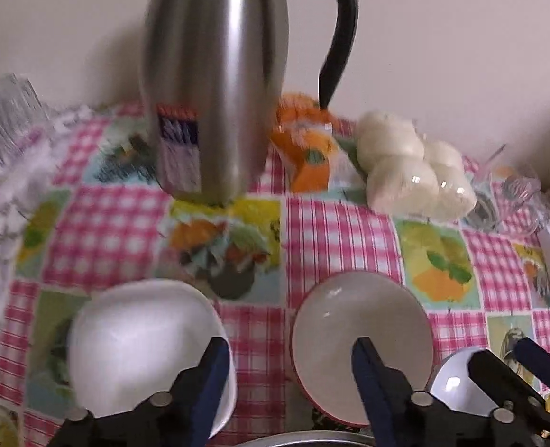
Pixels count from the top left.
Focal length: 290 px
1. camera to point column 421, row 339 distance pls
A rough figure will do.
roughly 0.19 m
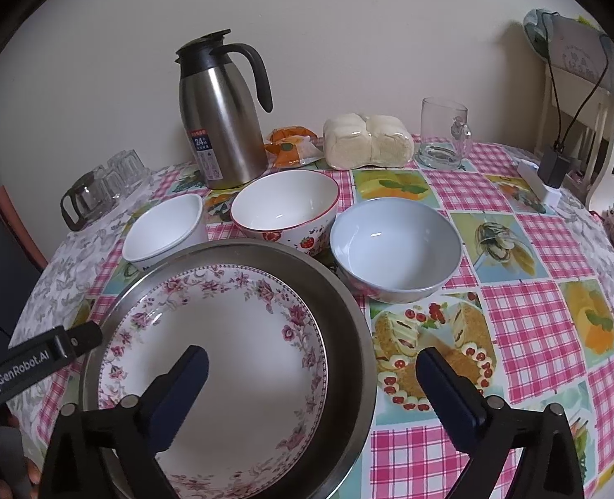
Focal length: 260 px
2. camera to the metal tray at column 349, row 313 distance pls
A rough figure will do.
roughly 0.15 m
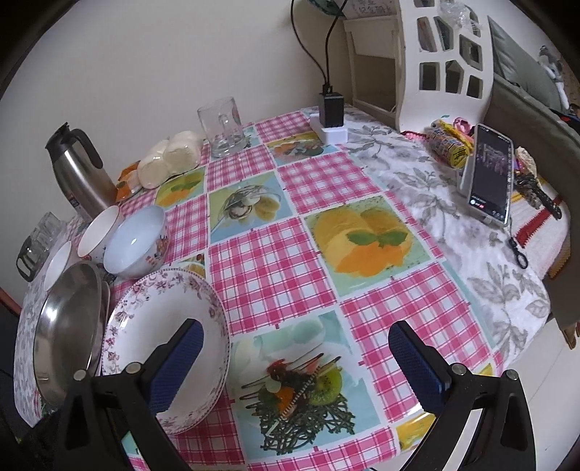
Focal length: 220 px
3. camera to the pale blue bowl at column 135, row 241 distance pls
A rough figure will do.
roughly 0.27 m
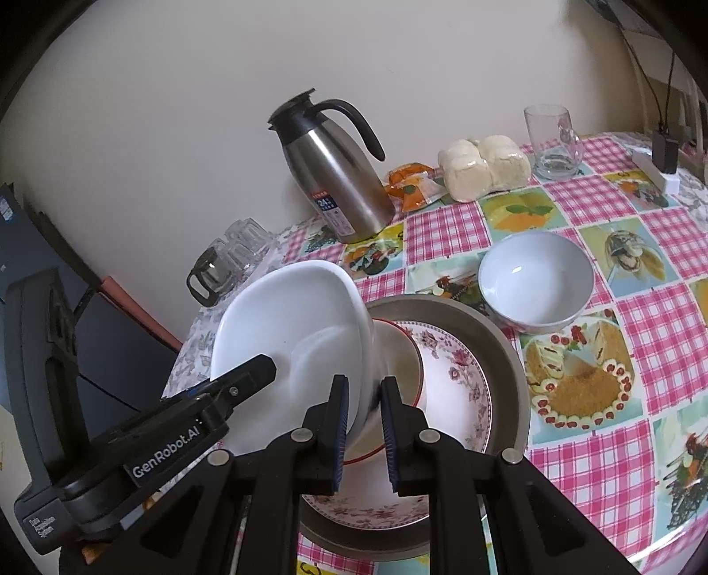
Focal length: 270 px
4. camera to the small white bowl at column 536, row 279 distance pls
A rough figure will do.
roughly 0.23 m
